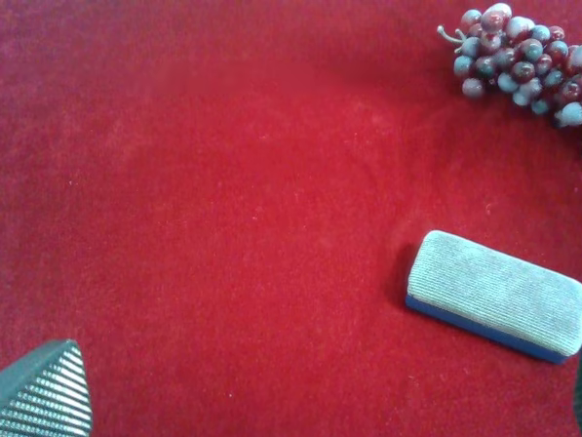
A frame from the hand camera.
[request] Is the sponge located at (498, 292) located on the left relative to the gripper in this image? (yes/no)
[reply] No.
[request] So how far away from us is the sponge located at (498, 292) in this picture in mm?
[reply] Its depth is about 388 millimetres.
